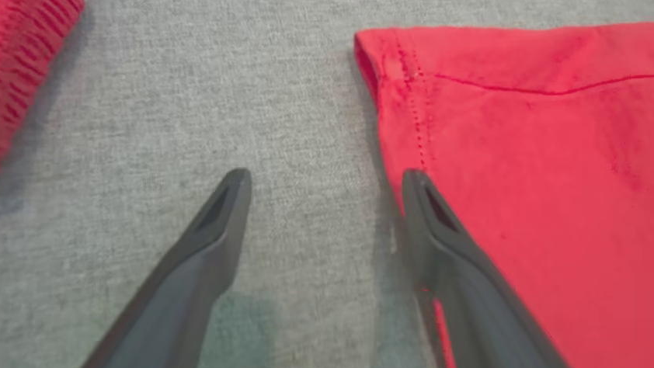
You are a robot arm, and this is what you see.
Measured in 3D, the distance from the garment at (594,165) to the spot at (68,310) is 0.173 m.
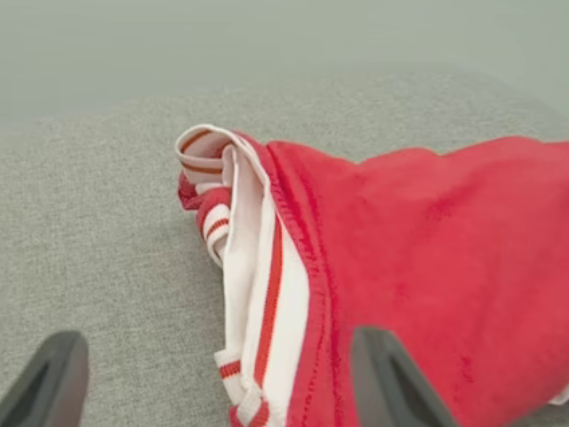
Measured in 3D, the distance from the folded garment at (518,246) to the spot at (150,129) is 0.226 m.
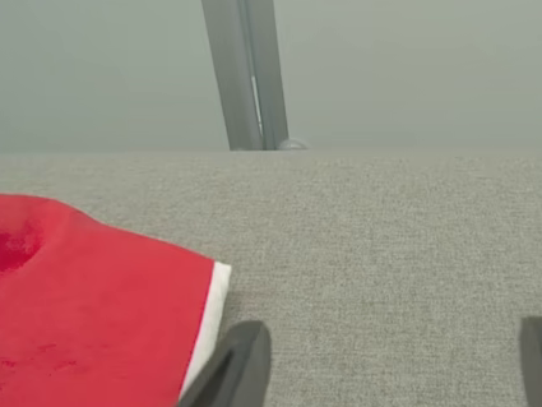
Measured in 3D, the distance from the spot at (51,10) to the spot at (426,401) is 0.663 m.
